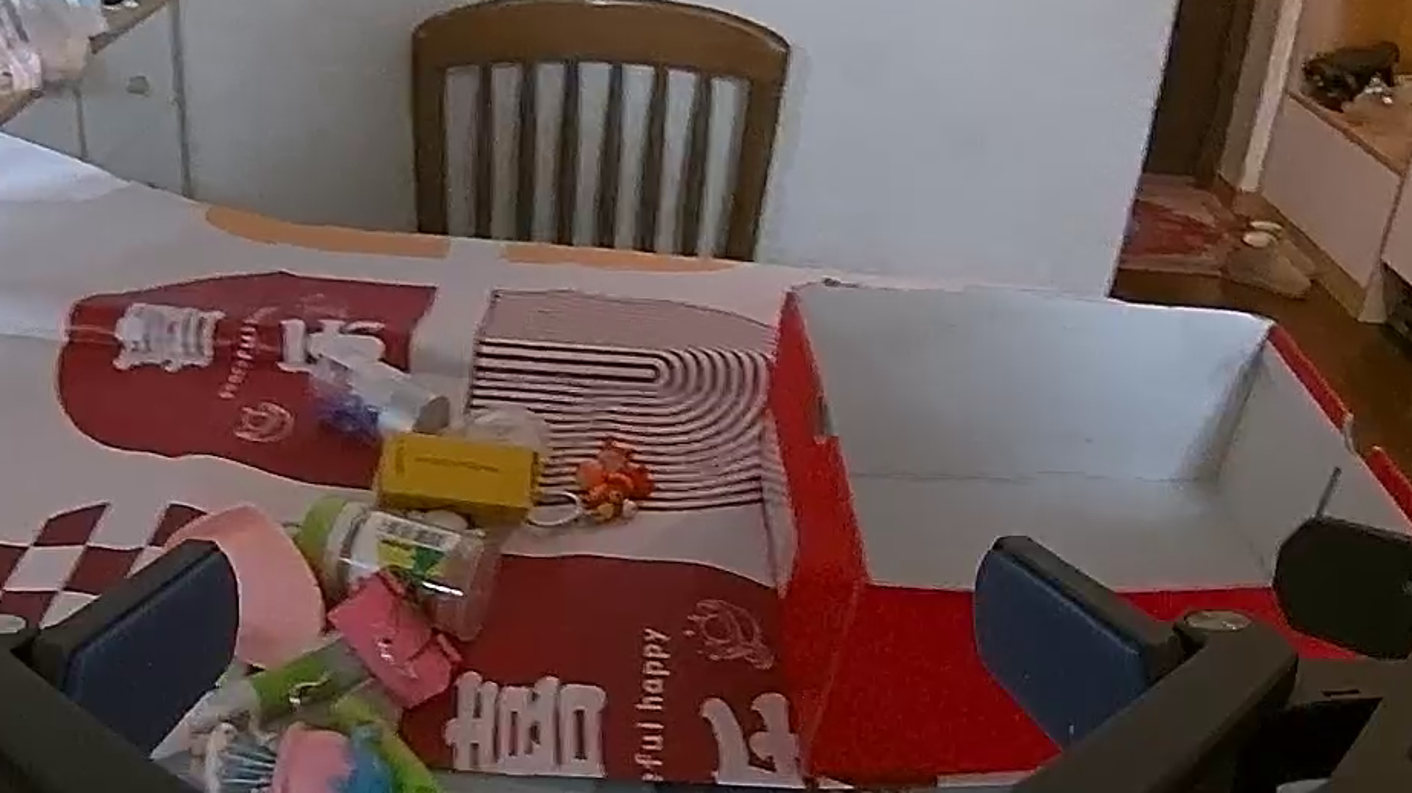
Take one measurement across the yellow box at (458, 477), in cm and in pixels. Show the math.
True span ≈ 7.2 cm
Opposite edges: (379, 466), (534, 488)
Span in pixels = √((534 - 379)² + (488 - 466)²) = 157 px
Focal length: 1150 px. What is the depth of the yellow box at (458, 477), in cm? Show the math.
Depth = focal length × true span / span in pixels = 1150 × 7.2 / 157 = 52.7 cm
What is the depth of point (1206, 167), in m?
3.033
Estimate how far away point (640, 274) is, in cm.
78.1
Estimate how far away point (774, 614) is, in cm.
49.9
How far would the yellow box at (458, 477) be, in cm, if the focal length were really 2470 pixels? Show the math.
Depth = focal length × true span / span in pixels = 2470 × 7.2 / 157 = 113.3 cm
